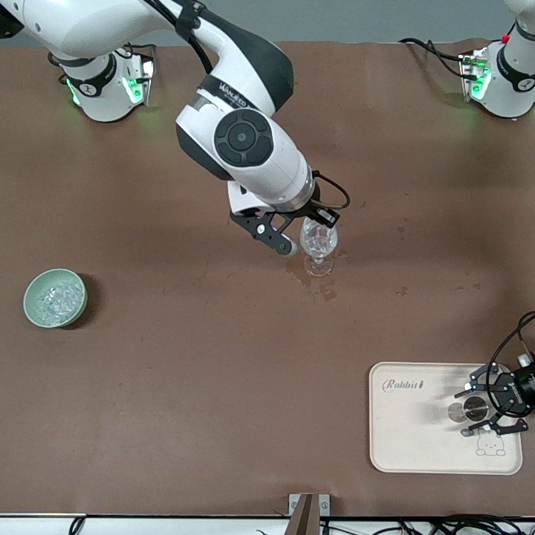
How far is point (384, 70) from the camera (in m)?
1.33
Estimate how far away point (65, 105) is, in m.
1.31
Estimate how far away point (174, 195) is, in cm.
121.6
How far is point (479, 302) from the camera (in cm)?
110.3
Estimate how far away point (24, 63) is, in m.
1.37
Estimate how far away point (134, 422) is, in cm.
102.6
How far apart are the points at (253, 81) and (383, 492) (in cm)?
79.7
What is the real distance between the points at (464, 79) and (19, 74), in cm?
121.9
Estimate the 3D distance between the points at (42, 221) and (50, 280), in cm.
17.8
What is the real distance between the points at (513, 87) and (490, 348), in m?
0.64
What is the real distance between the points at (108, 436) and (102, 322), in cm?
24.7
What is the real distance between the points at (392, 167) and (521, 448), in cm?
69.7
